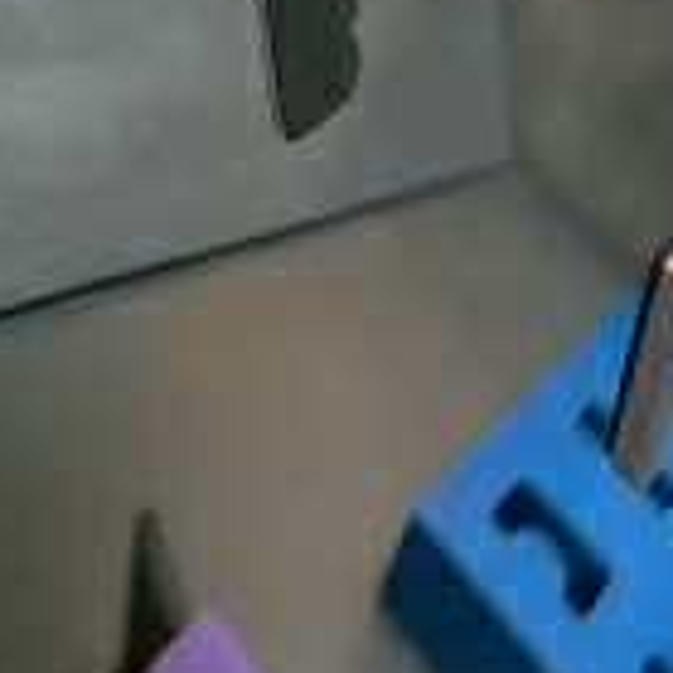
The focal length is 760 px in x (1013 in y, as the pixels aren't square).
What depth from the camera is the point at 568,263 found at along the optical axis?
547mm

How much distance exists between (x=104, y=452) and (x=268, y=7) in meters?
0.23

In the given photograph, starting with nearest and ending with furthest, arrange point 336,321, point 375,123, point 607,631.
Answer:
point 607,631
point 336,321
point 375,123

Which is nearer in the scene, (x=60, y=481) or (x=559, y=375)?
(x=60, y=481)

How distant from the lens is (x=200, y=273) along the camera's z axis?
42.9 cm

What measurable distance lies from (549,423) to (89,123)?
0.833ft

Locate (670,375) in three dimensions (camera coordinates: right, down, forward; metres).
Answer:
(0.053, 0.005, 0.114)

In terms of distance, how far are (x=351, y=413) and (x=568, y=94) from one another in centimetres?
29.8

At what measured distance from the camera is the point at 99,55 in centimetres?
40.3

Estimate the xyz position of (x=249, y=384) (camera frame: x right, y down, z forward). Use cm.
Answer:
(-4.3, 1.9, 38.9)

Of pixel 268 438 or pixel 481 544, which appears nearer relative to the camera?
pixel 481 544

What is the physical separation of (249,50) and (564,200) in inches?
10.37

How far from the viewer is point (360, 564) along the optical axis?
34.3 cm

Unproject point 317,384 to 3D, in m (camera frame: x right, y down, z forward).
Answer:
(-0.009, 0.020, 0.402)

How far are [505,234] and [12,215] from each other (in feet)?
1.06

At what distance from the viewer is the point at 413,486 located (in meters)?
0.38

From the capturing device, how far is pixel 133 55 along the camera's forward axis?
1.357 feet

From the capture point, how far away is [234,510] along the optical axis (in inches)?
13.44

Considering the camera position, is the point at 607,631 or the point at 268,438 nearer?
the point at 607,631

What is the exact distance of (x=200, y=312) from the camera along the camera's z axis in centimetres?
41.0

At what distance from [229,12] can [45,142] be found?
0.12 meters

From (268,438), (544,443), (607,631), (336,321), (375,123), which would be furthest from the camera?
(375,123)

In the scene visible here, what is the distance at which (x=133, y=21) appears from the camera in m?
0.41
